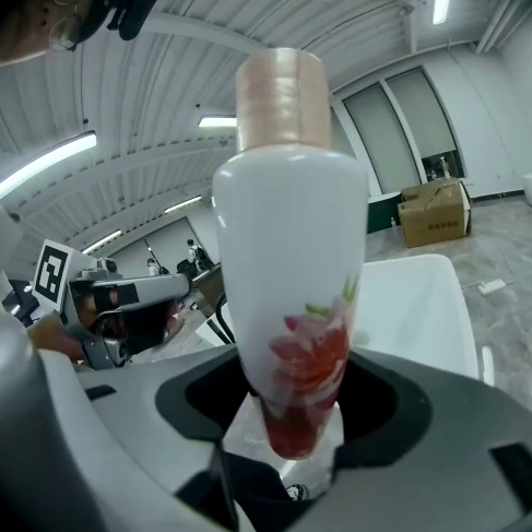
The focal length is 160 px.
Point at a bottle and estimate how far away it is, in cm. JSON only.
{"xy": [291, 199], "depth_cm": 5.9}
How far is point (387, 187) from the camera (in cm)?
312.8
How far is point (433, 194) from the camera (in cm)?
150.2
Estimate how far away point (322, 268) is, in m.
0.064
